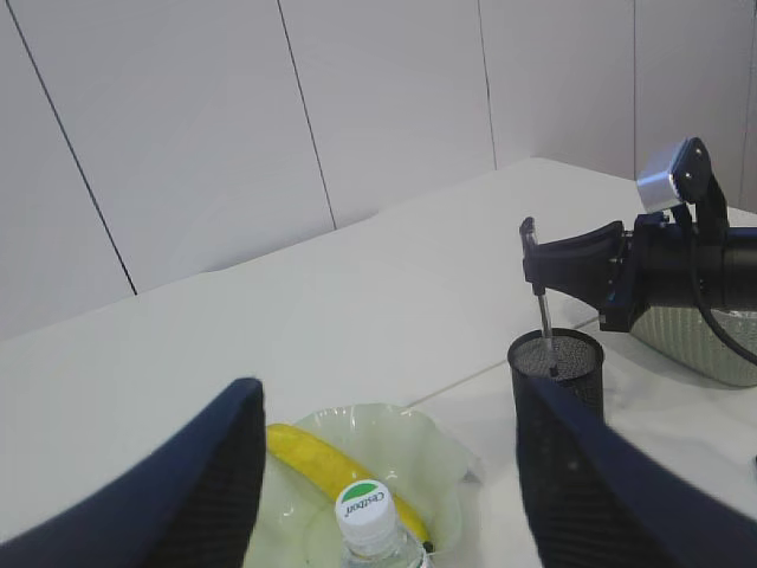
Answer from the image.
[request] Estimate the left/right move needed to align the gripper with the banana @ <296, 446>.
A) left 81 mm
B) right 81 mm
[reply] A) left 81 mm
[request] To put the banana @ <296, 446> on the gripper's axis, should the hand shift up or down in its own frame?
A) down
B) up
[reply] A) down
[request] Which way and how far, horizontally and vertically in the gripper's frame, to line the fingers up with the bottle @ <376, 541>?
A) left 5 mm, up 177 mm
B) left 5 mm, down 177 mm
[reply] B) left 5 mm, down 177 mm
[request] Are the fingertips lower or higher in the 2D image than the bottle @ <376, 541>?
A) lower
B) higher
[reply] B) higher
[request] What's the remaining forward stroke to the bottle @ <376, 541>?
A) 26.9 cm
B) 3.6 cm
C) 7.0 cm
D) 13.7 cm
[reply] D) 13.7 cm
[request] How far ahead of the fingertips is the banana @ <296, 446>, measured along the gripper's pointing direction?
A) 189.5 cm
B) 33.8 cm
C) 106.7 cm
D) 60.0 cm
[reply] B) 33.8 cm
